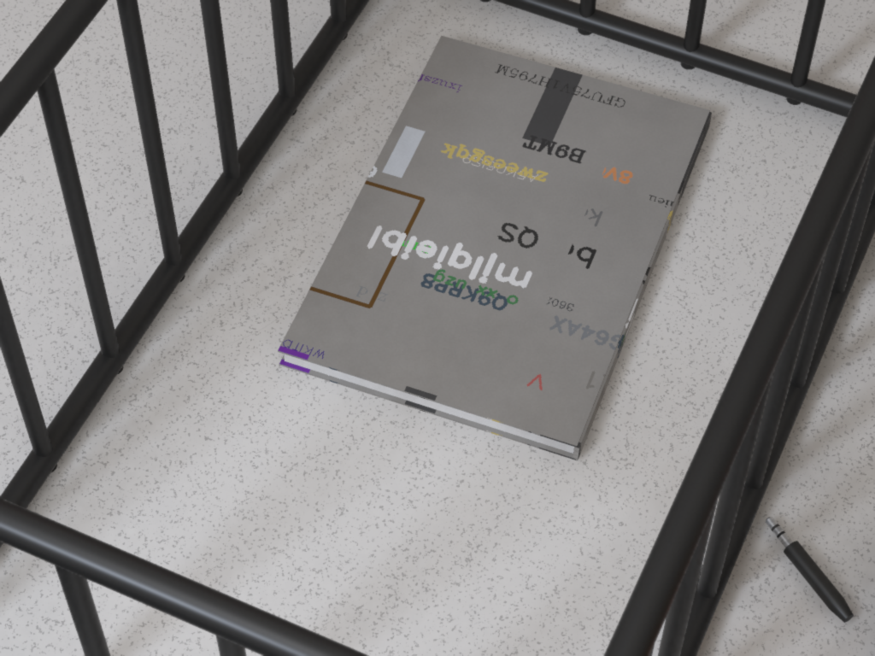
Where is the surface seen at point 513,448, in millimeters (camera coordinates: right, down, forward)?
(29, 47, 744)

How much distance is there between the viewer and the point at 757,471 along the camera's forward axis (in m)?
0.709

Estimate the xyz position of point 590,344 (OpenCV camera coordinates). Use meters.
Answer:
(0.061, 0.007, 0.760)

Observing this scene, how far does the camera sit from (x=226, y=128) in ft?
2.560

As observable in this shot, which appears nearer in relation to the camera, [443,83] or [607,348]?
[607,348]

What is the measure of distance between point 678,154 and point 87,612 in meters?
0.374

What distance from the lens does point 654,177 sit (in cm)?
81.0

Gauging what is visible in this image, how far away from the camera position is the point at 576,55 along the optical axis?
86.4 cm

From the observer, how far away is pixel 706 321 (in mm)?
779

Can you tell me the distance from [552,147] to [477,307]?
0.297ft

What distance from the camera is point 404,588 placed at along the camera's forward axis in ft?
2.327

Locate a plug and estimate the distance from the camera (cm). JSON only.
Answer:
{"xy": [812, 573], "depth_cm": 70.6}

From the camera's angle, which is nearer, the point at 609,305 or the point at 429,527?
the point at 429,527

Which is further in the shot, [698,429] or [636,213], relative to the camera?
[636,213]

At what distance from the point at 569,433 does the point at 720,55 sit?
0.209 metres

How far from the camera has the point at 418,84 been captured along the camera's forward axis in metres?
0.840

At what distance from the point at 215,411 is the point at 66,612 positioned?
100mm

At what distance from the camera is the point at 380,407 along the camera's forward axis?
75.5cm
